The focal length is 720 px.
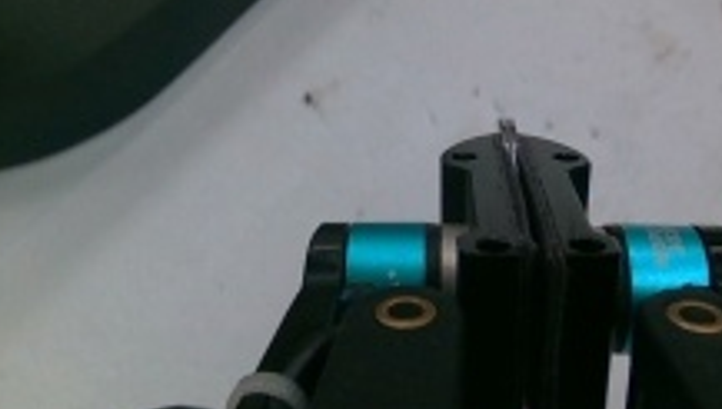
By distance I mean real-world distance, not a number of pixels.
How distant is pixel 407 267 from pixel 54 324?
145 millimetres

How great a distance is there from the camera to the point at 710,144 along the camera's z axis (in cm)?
20.8

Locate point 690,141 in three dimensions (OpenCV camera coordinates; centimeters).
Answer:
(10.0, -1.9, 20.9)

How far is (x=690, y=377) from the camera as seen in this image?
61 millimetres

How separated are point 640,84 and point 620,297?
0.525 ft

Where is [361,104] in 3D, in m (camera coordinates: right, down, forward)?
(0.001, -0.031, 0.226)

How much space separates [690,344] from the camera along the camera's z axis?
0.066 meters

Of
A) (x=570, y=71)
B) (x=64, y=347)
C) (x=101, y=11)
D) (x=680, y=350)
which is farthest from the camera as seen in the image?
(x=101, y=11)

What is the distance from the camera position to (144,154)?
224 mm

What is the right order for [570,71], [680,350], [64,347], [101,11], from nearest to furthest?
[680,350] → [64,347] → [570,71] → [101,11]

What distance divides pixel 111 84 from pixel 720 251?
0.596ft

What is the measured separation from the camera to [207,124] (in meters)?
0.227

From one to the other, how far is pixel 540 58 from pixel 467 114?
3.3 centimetres

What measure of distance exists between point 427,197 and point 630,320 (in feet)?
0.424

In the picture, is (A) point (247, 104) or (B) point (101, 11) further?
(B) point (101, 11)

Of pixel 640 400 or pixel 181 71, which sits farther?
pixel 181 71

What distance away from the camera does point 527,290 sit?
0.269 feet

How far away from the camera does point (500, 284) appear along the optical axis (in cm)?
8.0

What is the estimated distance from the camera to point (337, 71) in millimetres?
233

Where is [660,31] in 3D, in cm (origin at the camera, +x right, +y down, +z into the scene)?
(10.1, -5.8, 23.1)

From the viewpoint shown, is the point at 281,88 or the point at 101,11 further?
the point at 101,11

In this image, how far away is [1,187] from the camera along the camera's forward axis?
223 mm

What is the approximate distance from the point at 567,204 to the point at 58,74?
0.162 meters
